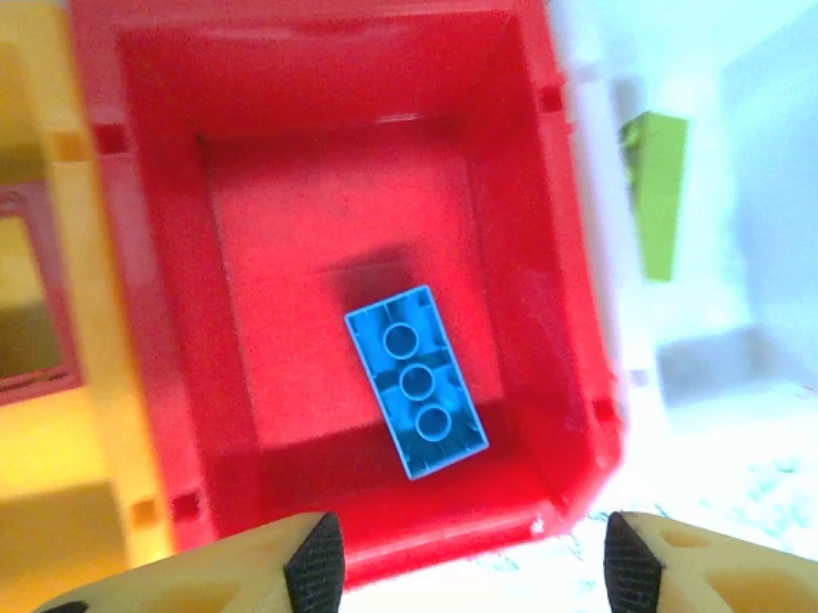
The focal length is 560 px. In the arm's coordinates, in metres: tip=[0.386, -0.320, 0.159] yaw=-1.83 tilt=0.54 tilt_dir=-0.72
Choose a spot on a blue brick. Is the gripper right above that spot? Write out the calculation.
Blue brick: at (416, 383)
Where the gripper would land: (392, 437)
Error right in the picture: about 0.008 m
Error up in the picture: about 0.020 m
Picture right, in the arm's axes = (cos(yaw), sin(yaw)) = (cos(-1.83), sin(-1.83)) = (-0.256, -0.967)
Picture up, in the arm's axes = (-sin(yaw), cos(yaw)) = (0.967, -0.256)
Move = error right * picture right + error up * picture up = 0.008 * (-0.256, -0.967) + 0.020 * (0.967, -0.256) = (0.017, -0.013) m
Target = tip + move = (0.386, -0.320) + (0.017, -0.013) = (0.403, -0.333) m
Distance to move = sqrt(0.017^2 + (-0.013)^2) = 0.021 m
Lined up (within 0.02 m)? 0.021 >= 0.02, so no
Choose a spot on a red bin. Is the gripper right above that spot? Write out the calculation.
Red bin: at (158, 278)
Where the gripper would land: (392, 437)
Error right in the picture: about -0.063 m
Error up in the picture: about 0.050 m
Picture right, in the arm's axes = (cos(yaw), sin(yaw)) = (cos(-1.83), sin(-1.83)) = (-0.256, -0.967)
Picture up, in the arm's axes = (-sin(yaw), cos(yaw)) = (0.967, -0.256)
Move = error right * picture right + error up * picture up = -0.063 * (-0.256, -0.967) + 0.050 * (0.967, -0.256) = (0.064, 0.048) m
Target = tip + move = (0.386, -0.320) + (0.064, 0.048) = (0.450, -0.272) m
Distance to move = sqrt(0.064^2 + 0.048^2) = 0.080 m
Lined up (within 0.02 m)? 0.080 >= 0.02, so no
